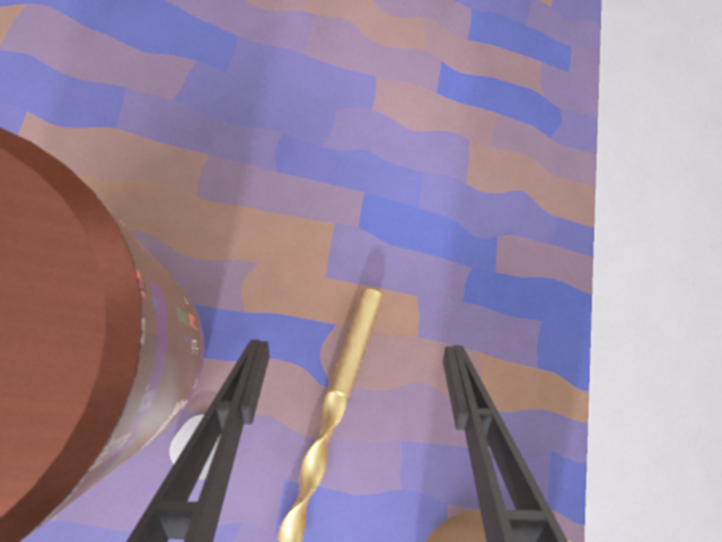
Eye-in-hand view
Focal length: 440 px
Which one is more in the foreground, the spot at [144, 219] or the can @ [79, 340]? Answer in a sentence. Answer: Of the spot at [144, 219] and the can @ [79, 340], the shallower in depth is the can @ [79, 340].
Looking at this photo, what's the depth of the spot at [426, 149]? Roughly is fine. Answer in a sentence. Answer: The spot at [426, 149] appears at a camera distance of 0.21 m.
What is the depth value of the spot at [335, 353]? Roughly is fine. Answer in a sentence. Answer: The camera's distance to the spot at [335, 353] comes out to 0.18 m.
Less than 0.095 m between the lens and the spot at [202, 392]? Answer: no
